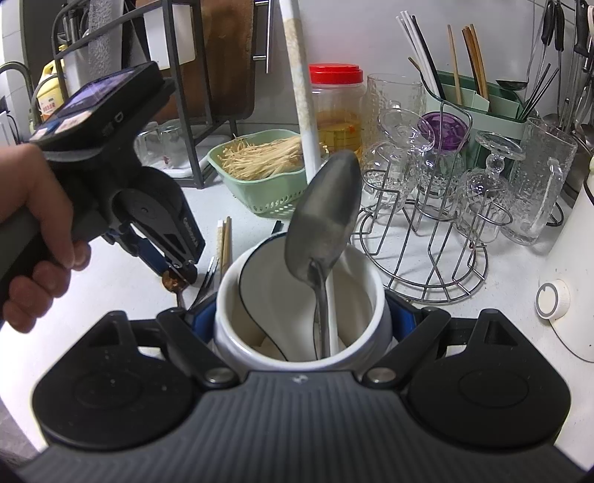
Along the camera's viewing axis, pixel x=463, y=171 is 10in out.
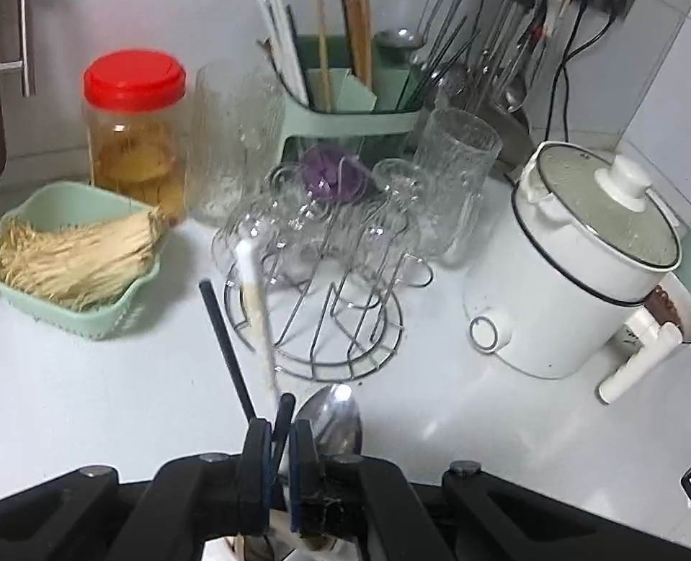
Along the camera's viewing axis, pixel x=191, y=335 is 18in out.
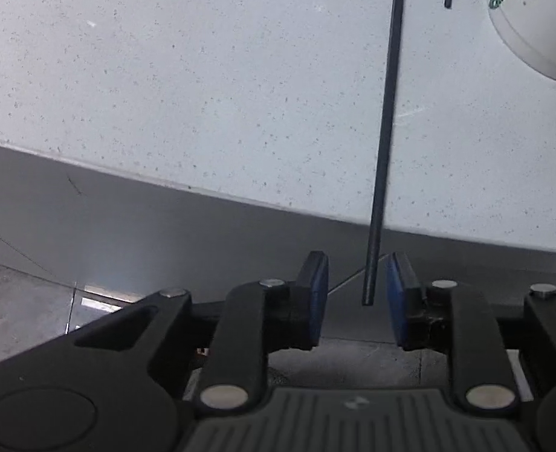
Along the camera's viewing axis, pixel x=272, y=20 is 8in out.
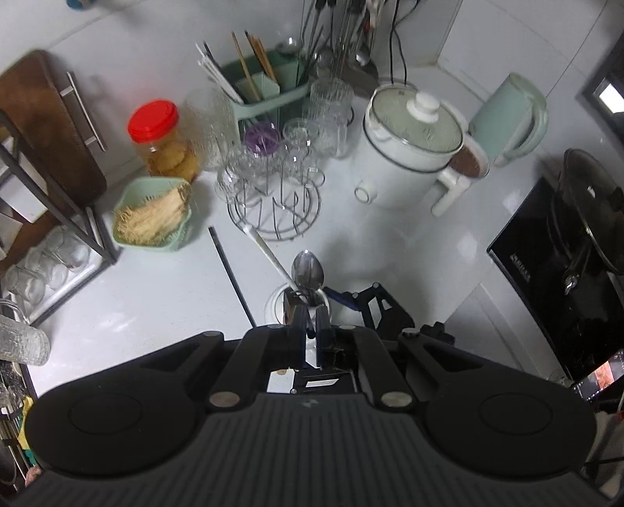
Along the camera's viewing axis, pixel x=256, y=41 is 15in out.
